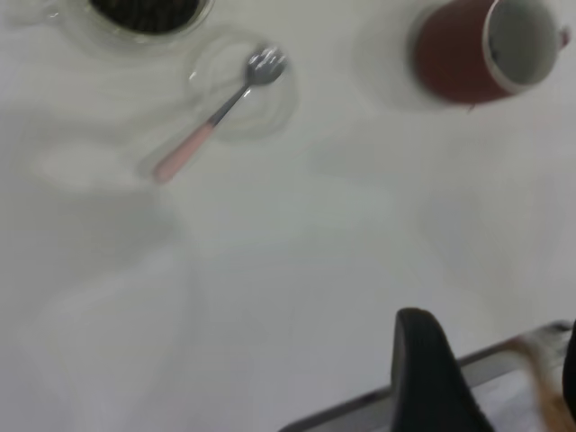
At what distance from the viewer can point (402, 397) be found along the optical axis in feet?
0.293

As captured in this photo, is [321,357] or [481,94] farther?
[321,357]

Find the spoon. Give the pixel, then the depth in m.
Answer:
[211, 126], 0.429 m

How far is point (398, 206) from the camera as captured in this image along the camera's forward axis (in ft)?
1.666

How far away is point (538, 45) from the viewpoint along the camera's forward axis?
448mm

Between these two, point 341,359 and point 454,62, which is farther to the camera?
point 341,359

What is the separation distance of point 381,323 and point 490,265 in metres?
0.136

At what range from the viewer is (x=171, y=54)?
411 mm

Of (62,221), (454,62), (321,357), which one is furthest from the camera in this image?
(321,357)

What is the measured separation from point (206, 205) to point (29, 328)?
0.154 meters

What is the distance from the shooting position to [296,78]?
17.82 inches

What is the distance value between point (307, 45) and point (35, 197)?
0.239 meters

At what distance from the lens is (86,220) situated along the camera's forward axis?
0.402 meters

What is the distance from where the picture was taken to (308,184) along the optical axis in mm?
469

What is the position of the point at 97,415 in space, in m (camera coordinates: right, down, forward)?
(-0.149, 0.147, 0.424)

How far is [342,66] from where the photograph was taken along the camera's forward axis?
468 mm

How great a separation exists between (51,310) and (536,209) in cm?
46.7

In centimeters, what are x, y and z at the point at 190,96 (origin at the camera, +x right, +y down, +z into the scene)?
(-7.9, -9.6, 42.0)
